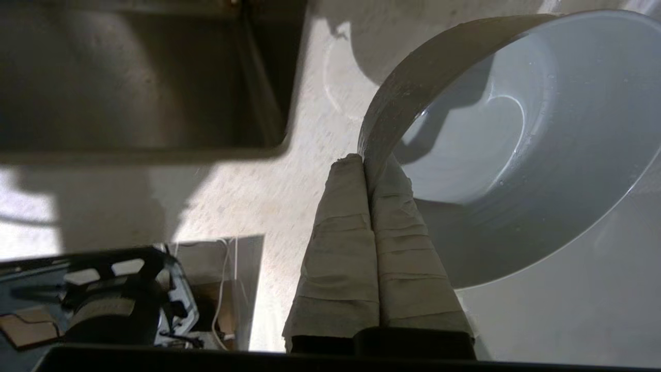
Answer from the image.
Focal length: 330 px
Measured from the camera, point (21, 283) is 376 mm away.
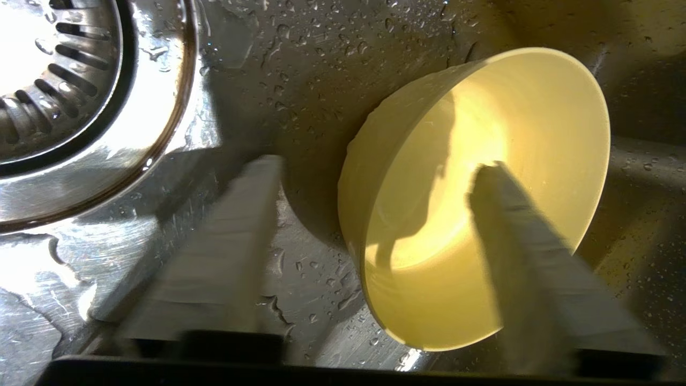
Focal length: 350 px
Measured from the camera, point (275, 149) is 144 mm away.
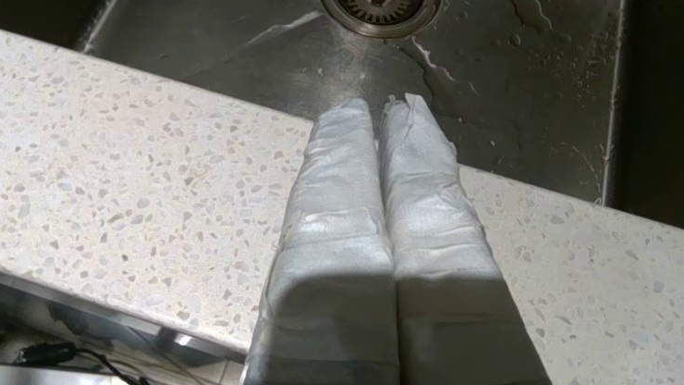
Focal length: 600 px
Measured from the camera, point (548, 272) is 239 mm away.
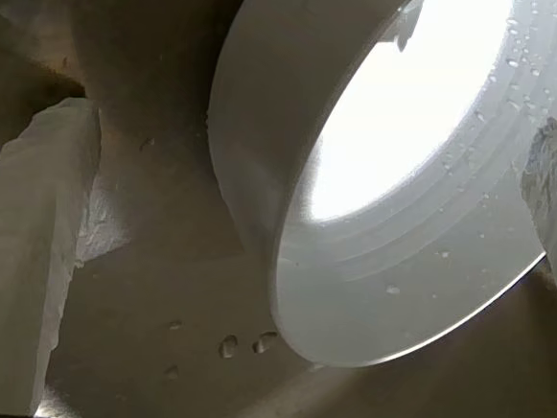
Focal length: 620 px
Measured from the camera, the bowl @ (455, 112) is 183 mm away.
